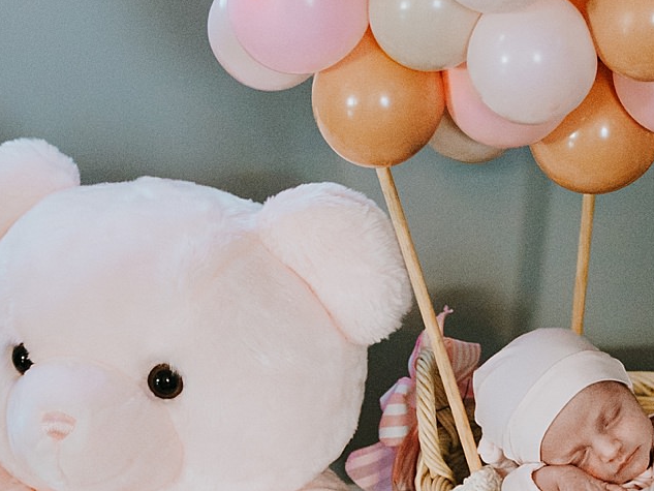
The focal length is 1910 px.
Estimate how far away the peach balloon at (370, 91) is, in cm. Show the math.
Opposite edges: (318, 73), (430, 139)
Actual span ≈ 9.9 cm
Span in the image = √((430 - 318)² + (139 - 73)²) = 130 px
Depth = focal length · actual span / span in the image = 1910 · 9.9 / 130 = 145.5 cm
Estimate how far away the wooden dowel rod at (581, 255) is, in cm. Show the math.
Opposite edges: (589, 192), (575, 332)
Actual span ≈ 14.1 cm
Span in the image = √((589 - 575)² + (332 - 192)²) = 141 px
Depth = focal length · actual span / span in the image = 1910 · 14.1 / 141 = 191.0 cm
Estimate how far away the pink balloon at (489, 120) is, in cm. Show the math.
Opposite edges: (445, 69), (545, 134)
Actual span ≈ 9.1 cm
Span in the image = √((545 - 445)² + (134 - 69)²) = 119 px
Depth = focal length · actual span / span in the image = 1910 · 9.1 / 119 = 146.1 cm
